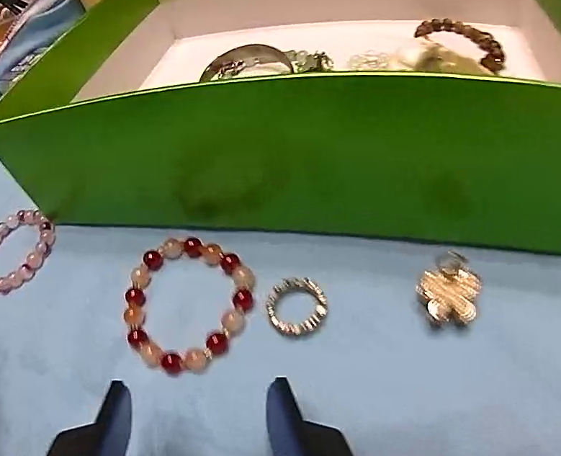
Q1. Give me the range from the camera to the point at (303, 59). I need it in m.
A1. Approx. 0.265 meters

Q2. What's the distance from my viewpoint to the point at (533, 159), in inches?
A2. Approx. 4.8 inches

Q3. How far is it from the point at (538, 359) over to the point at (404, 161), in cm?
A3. Approx. 8.0 centimeters

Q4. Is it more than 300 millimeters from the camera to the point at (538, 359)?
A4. No

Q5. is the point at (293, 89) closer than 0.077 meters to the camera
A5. No

